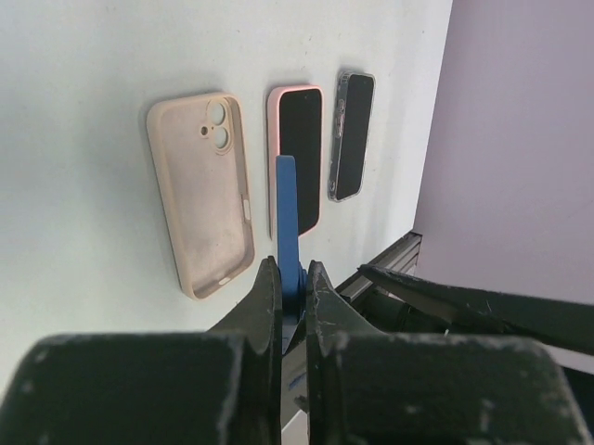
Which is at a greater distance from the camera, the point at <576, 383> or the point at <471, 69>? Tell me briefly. the point at <471, 69>
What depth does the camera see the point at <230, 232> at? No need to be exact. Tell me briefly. Maybe 31 cm.
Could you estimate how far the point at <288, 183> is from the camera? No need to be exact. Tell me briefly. Close to 14 cm.
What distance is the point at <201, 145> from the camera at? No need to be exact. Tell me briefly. Estimated at 26 cm.
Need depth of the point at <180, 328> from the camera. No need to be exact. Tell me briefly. Estimated at 29 cm.
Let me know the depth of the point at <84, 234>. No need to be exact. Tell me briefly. Its depth is about 21 cm.
